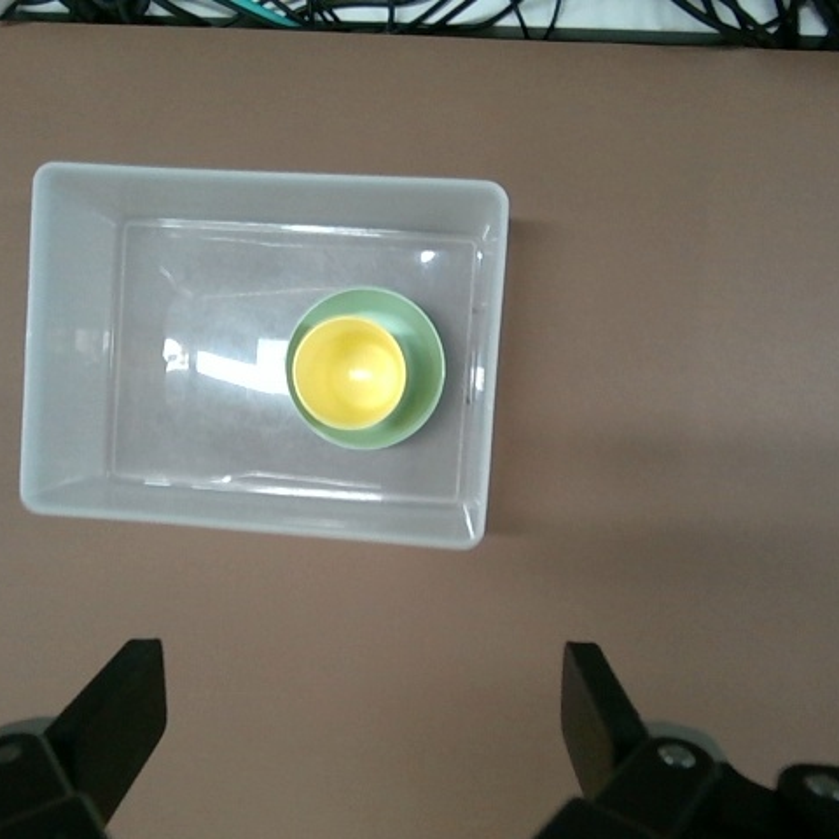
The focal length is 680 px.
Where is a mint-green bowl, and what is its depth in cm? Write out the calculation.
Location: (406, 322)
Opposite edges: (365, 287), (365, 448)
Span in the image = 448 - 287 = 161 px
Real span ≈ 11.8 cm
Distance = focal length × real span / span in the image = 680 × 11.8 / 161 = 49.8 cm
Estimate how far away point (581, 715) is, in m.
0.134
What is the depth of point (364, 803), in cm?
55.6
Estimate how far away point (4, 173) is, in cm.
55.1
